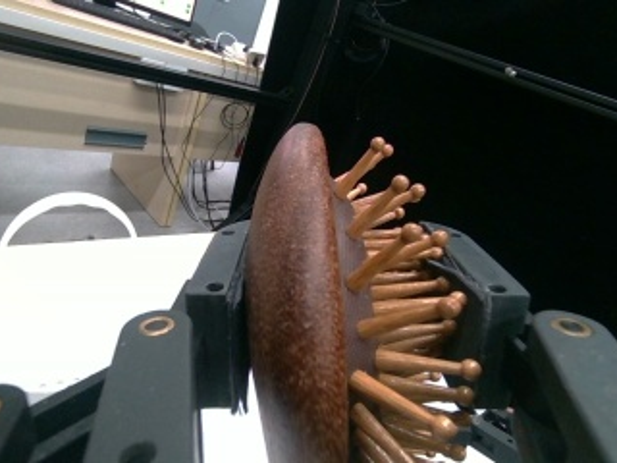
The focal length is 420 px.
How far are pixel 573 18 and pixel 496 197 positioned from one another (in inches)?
18.24

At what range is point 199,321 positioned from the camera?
7.8cm

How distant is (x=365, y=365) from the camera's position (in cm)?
8.3

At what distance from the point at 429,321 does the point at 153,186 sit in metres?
1.854

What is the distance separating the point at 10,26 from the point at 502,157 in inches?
53.34

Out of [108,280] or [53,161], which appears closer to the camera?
[108,280]

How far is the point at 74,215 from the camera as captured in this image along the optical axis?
161.3 centimetres

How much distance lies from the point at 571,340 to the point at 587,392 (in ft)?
0.039

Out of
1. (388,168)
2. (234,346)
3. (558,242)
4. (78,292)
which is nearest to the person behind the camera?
(234,346)

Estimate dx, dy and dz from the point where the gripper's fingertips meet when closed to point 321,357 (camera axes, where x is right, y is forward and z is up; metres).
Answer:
(-0.004, -0.046, -0.013)

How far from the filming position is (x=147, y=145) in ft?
5.098

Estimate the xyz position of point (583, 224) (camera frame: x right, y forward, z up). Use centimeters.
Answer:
(68.0, 105.1, 1.7)

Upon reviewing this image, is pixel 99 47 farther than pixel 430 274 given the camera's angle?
Yes

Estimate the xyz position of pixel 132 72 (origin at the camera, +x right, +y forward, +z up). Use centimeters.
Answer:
(-45.0, 104.8, 40.6)

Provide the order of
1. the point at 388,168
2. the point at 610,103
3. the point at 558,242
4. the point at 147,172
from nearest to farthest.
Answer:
the point at 610,103, the point at 558,242, the point at 388,168, the point at 147,172

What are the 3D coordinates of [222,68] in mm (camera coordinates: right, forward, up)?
(-321, 1547, 608)

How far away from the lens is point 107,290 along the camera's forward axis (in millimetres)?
313

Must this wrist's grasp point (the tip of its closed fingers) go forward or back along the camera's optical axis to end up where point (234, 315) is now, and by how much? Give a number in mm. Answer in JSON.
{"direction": "back", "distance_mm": 34}

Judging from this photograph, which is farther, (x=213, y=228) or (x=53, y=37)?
(x=213, y=228)

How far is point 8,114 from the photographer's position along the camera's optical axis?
1.204m

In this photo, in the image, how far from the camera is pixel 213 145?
174.2cm

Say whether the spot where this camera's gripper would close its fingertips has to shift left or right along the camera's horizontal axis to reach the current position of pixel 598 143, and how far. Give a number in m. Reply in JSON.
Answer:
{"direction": "right", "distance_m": 0.677}

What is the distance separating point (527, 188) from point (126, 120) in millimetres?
1293

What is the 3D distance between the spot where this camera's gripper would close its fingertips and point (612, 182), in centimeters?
113.6

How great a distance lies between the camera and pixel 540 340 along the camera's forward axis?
0.071m

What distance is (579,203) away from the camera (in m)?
1.050

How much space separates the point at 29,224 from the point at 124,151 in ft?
1.387
